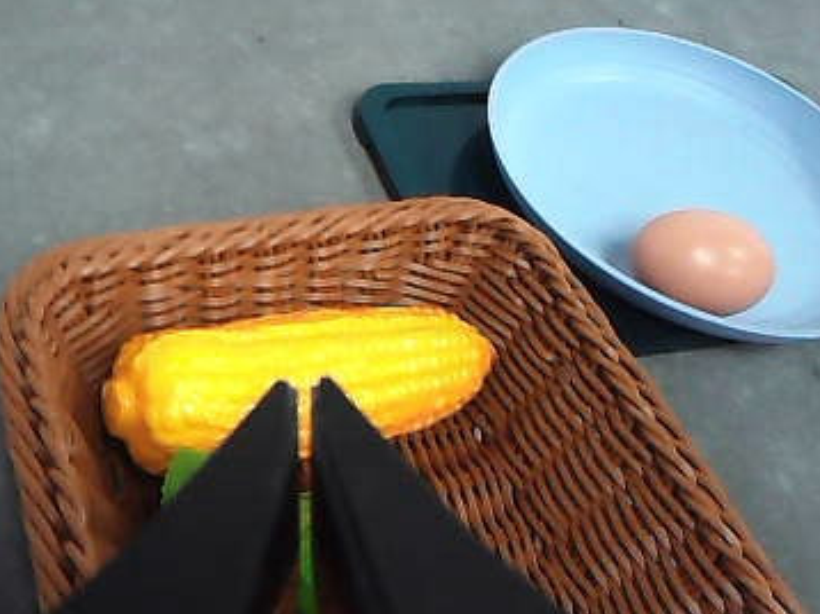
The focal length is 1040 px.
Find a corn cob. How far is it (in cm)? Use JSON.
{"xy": [184, 386], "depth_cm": 30.8}
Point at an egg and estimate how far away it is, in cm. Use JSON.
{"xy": [704, 257], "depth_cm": 43.3}
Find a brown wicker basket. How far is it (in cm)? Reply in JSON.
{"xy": [571, 466], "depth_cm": 35.1}
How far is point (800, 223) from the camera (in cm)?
52.3
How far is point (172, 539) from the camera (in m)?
0.088
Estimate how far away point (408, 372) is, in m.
0.342
